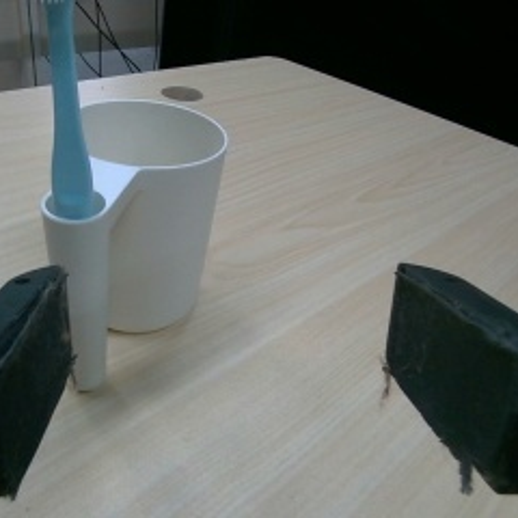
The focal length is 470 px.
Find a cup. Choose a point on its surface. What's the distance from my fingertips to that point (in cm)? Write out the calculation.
Where the fingertips would meet: at (234, 290), depth: about 11.4 cm
Cup: at (128, 253), depth: about 20.2 cm
Ahead = object depth - fingertip depth = 20.2 - 11.4 = 8.8 cm
Right of the fingertips: about -3.8 cm
Down from the fingertips: about -1.0 cm
Distance = sqrt(ahead^2 + right^2 + down^2) = sqrt(8.8^2 + (-3.8)^2 + (-1.0)^2) = 9.6 cm
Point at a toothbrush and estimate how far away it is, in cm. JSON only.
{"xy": [72, 173], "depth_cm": 13.7}
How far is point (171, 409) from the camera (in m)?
0.211
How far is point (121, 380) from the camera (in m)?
0.219
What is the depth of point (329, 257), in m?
0.318
